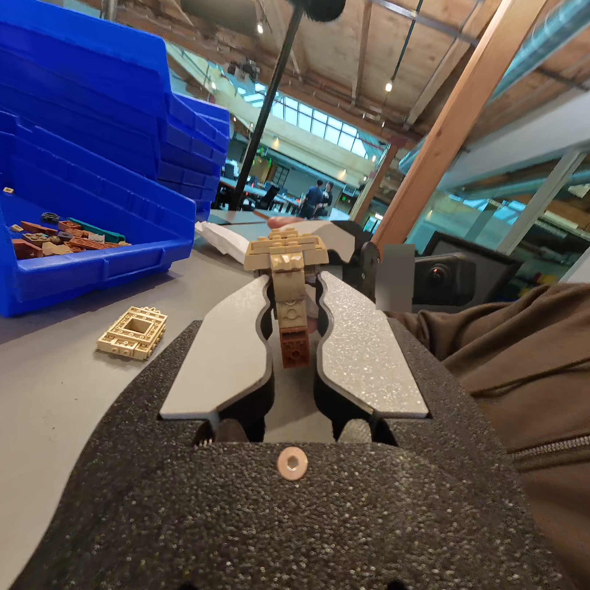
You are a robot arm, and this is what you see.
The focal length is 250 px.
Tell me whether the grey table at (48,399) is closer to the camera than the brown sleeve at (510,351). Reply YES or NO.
YES.
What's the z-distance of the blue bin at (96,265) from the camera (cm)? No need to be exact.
It's about 21 cm away.
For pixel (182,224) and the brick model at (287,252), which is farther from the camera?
Pixel (182,224).
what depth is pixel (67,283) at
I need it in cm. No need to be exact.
That's 20 cm.
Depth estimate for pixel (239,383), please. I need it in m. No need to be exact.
It's roughly 0.07 m from the lens.
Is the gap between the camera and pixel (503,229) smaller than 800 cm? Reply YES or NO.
YES.
